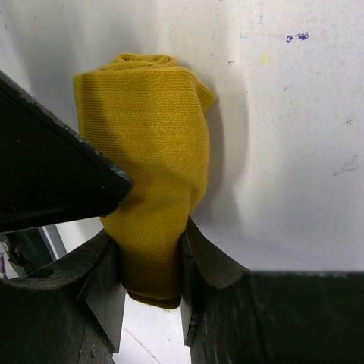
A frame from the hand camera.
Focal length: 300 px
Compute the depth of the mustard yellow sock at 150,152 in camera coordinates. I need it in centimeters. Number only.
9.5
